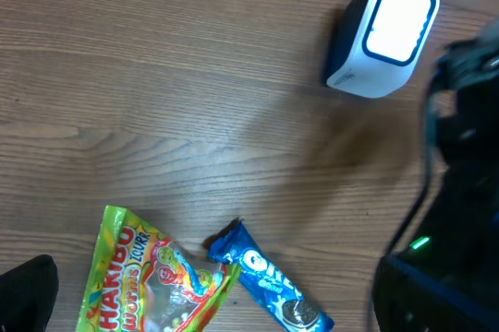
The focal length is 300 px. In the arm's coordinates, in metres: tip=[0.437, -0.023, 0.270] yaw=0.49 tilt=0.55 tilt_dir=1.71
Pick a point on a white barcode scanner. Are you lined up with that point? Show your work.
White barcode scanner: pixel (383, 27)
Where the gripper would land: (163, 207)
Error right in the image ~ 0.244 m
Error up in the image ~ 0.212 m
Image right, in the arm's axes = (cos(yaw), sin(yaw)) = (cos(0.49), sin(0.49)) = (0.882, 0.471)
Image up, in the arm's axes = (-sin(yaw), cos(yaw)) = (-0.471, 0.882)
Move = error right * image right + error up * image up = 0.244 * (0.882, 0.471) + 0.212 * (-0.471, 0.882) = (0.115, 0.302) m
New position = tip + move = (0.437, -0.023) + (0.115, 0.302) = (0.552, 0.279) m
Length of the move = sqrt(0.115**2 + 0.302**2) = 0.323 m
Lined up (within 0.02 m)? 0.323 >= 0.02, so no
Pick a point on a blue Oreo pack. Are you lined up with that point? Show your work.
Blue Oreo pack: pixel (278, 296)
Where the gripper would land: (163, 207)
Error right in the image ~ 0.135 m
Error up in the image ~ -0.102 m
Image right, in the arm's axes = (cos(yaw), sin(yaw)) = (cos(0.49), sin(0.49)) = (0.882, 0.471)
Image up, in the arm's axes = (-sin(yaw), cos(yaw)) = (-0.471, 0.882)
Move = error right * image right + error up * image up = 0.135 * (0.882, 0.471) + (-0.102) * (-0.471, 0.882) = (0.167, -0.026) m
New position = tip + move = (0.437, -0.023) + (0.167, -0.026) = (0.604, -0.049) m
Length of the move = sqrt(0.167**2 + (-0.026)**2) = 0.169 m
Lined up (within 0.02 m)? 0.169 >= 0.02, so no
